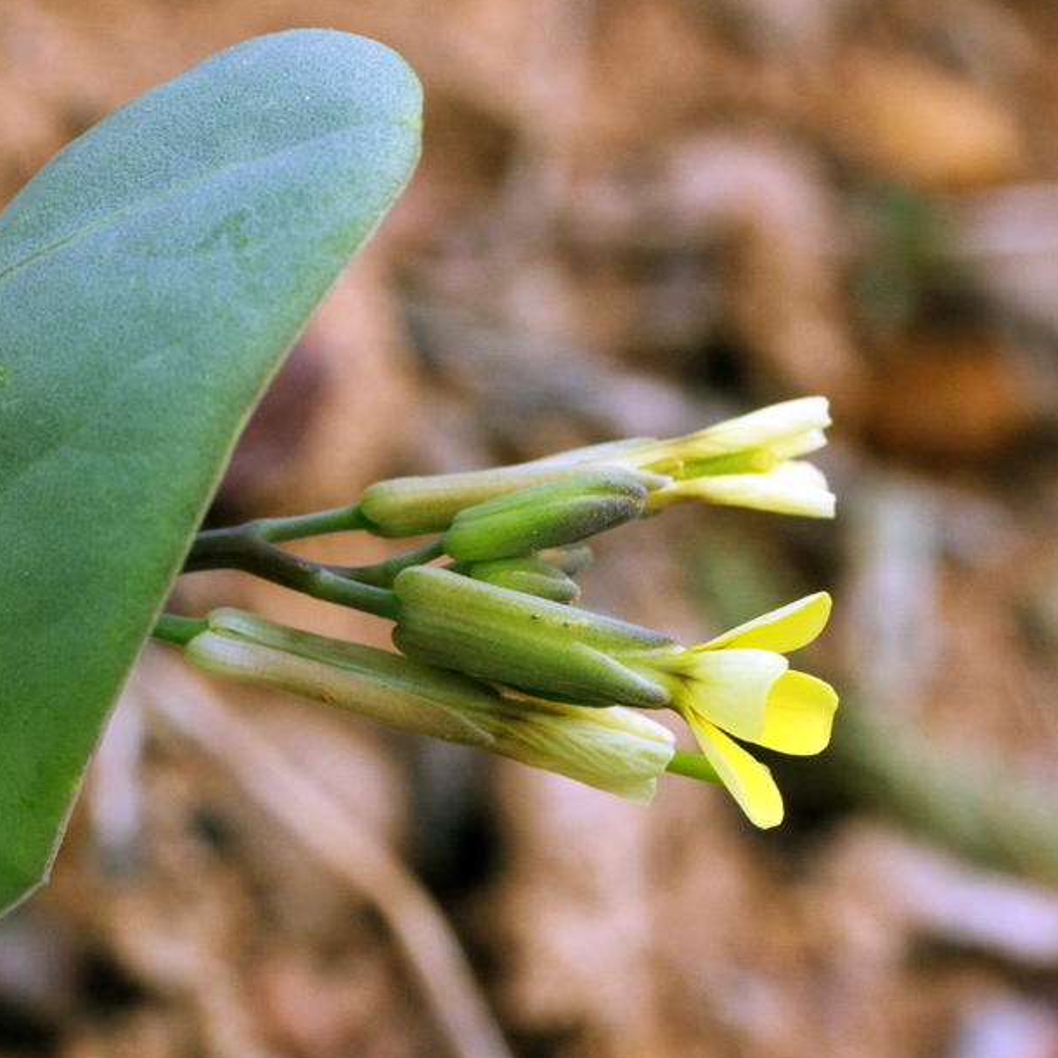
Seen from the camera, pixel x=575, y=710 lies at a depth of 2.6 inches.
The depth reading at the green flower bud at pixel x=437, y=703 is 2.7 inches.
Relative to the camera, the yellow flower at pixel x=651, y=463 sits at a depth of 2.8 inches.
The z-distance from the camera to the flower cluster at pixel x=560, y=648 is 2.6 inches.
